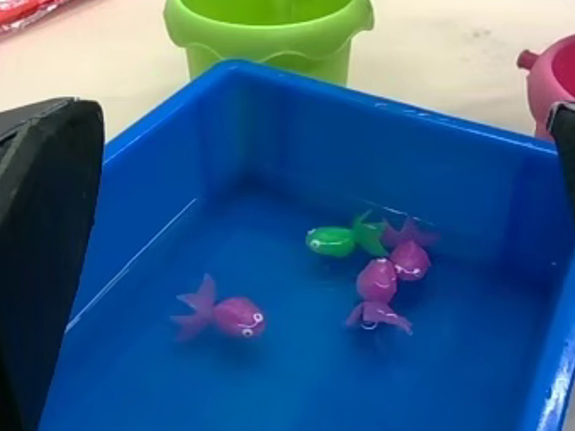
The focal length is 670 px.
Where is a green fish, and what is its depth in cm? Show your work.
Position in the image: (331, 241)
Endpoints: (307, 235), (380, 235)
Span in pixels = 380 - 307 = 73 px
Real span ≈ 3.4 cm
Distance = focal length × real span / span in pixels = 670 × 3.4 / 73 = 31.2 cm
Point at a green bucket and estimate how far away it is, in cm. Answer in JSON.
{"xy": [267, 5], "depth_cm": 43.3}
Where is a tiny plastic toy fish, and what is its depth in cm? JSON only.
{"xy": [377, 284], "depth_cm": 28.3}
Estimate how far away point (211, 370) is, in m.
0.265
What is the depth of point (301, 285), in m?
0.301
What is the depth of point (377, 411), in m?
0.249
